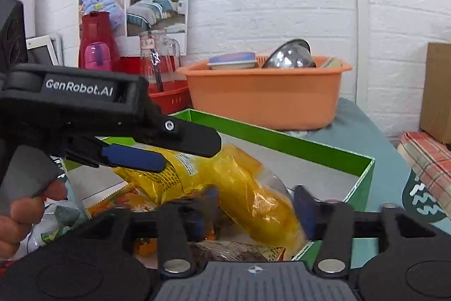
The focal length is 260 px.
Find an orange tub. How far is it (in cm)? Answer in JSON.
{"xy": [275, 98], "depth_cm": 44.3}
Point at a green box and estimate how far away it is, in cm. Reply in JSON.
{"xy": [349, 162], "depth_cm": 23.9}
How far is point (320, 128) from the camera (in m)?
0.48
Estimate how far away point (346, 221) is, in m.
0.08
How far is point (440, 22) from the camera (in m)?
0.58
